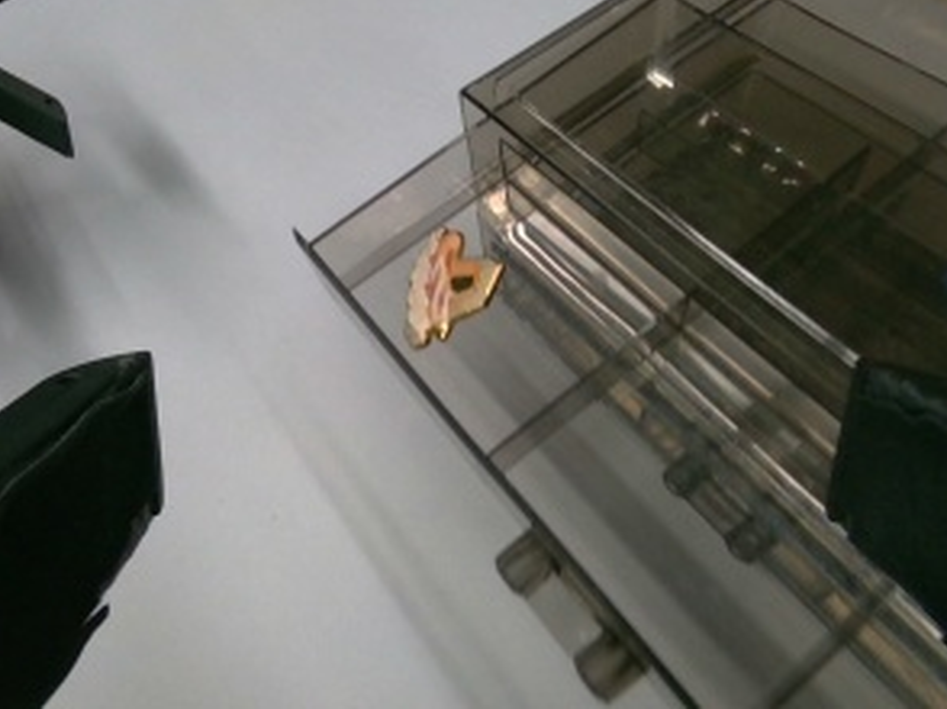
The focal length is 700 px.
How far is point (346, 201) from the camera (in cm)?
32.1
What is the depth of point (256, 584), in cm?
24.3
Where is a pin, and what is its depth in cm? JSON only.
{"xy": [452, 281], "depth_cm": 19.2}
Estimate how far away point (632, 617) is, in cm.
21.7
